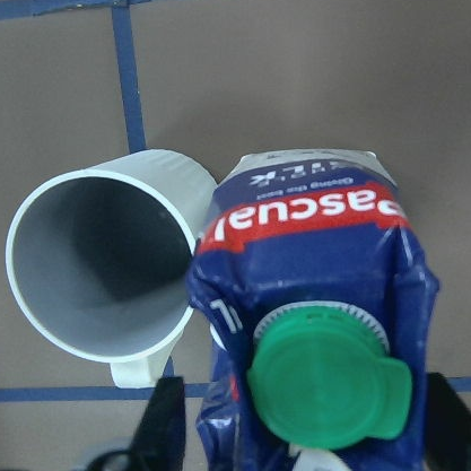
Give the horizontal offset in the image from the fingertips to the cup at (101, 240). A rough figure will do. 10cm to the left
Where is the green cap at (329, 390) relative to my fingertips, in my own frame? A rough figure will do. 0cm to the right, 2cm up and 5cm back
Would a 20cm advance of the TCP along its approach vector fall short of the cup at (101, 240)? no
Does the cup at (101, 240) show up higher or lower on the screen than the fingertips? higher
